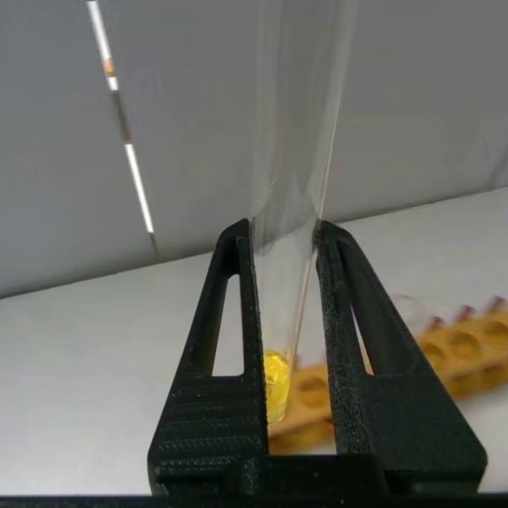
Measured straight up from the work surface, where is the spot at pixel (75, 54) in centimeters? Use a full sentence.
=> Relative to the work surface, the height of the spot at pixel (75, 54) is 23.5 centimeters.
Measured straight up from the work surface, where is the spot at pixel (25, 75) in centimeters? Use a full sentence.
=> The spot at pixel (25, 75) is 22.7 centimeters above the work surface.
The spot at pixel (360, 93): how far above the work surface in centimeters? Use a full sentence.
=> Relative to the work surface, the height of the spot at pixel (360, 93) is 16.1 centimeters.
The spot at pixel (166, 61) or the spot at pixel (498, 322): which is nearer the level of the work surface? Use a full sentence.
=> Of the spot at pixel (166, 61) and the spot at pixel (498, 322), the spot at pixel (498, 322) is lower.
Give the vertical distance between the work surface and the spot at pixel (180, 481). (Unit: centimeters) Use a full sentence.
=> Measured up from the work surface, the spot at pixel (180, 481) is at 31.9 centimeters.
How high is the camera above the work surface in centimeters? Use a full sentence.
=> The lens's height over the work surface is 39.4 centimeters.
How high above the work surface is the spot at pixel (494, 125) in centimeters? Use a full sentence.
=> Relative to the work surface, the height of the spot at pixel (494, 125) is 9.7 centimeters.
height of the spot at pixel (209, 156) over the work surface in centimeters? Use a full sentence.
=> Relative to the work surface, the height of the spot at pixel (209, 156) is 12.1 centimeters.
